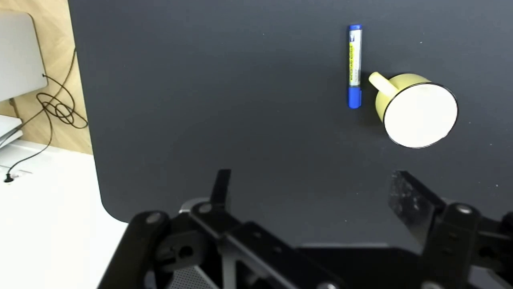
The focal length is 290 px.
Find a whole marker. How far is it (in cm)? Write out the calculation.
Location: (355, 64)
Edges: (354, 108), (355, 24)
Apparent span = sqrt((355 - 354)^2 + (108 - 24)^2) = 84 px
Real span ≈ 12.9 cm
Depth = focal length * real span / apparent span = 290 * 12.9 / 84 = 44.5 cm
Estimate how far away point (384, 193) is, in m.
0.56
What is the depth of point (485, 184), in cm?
52.0
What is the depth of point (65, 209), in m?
1.19
